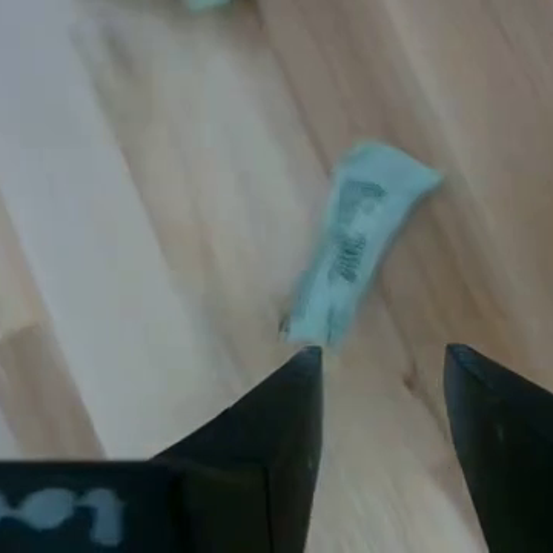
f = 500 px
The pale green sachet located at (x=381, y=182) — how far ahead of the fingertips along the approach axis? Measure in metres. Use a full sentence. Only counting the approach direction, the pale green sachet located at (x=381, y=182) is forward of the fingertip plane by 0.038 metres.
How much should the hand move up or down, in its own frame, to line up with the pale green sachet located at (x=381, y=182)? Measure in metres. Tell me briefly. You'd move 0.035 metres up.
